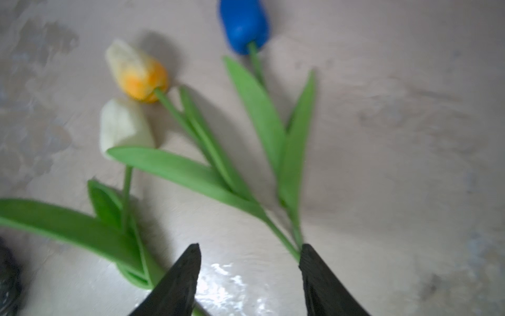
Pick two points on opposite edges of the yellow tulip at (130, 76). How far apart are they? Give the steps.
True size ≈ 3.1 cm
Opposite edges: (121, 89), (148, 55)
Size in pixels = √((148 - 121)² + (89 - 55)²) = 43 px
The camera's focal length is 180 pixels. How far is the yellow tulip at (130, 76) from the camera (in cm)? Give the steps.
Depth = focal length · true size / size in pixels = 180 · 3.1 / 43 = 13.0 cm
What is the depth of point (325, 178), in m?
0.138
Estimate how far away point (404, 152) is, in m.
0.133
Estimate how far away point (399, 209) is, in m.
0.133
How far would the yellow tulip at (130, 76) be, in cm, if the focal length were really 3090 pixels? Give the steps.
Depth = focal length · true size / size in pixels = 3090 · 3.1 / 43 = 222.8 cm
